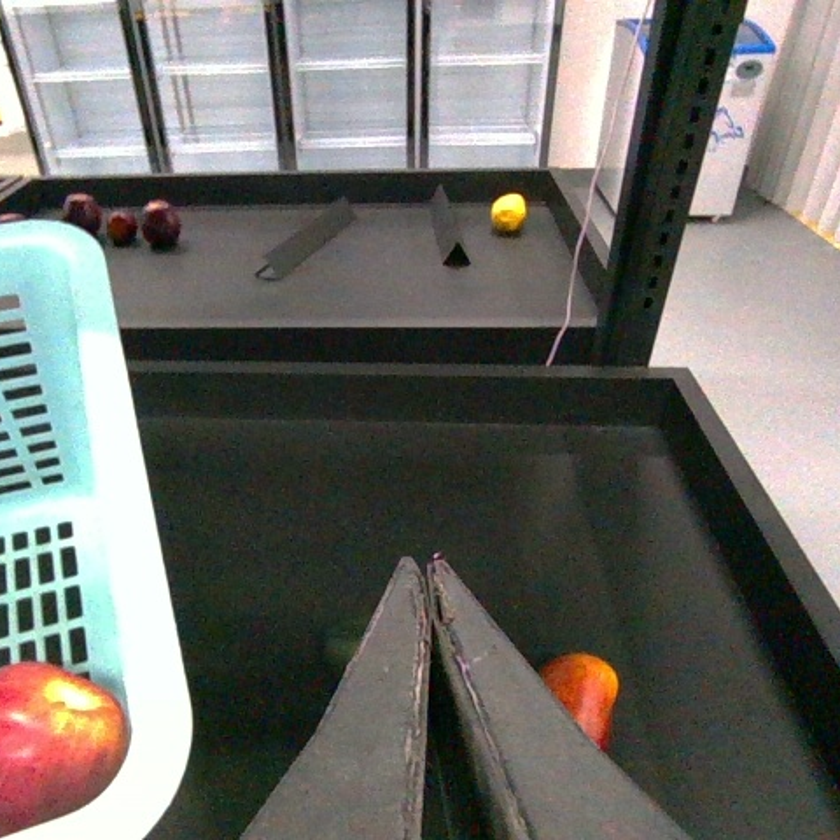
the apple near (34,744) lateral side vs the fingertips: left
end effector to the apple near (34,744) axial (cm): 12
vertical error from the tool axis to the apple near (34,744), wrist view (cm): 20 down
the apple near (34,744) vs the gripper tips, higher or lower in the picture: lower
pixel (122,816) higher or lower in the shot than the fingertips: lower
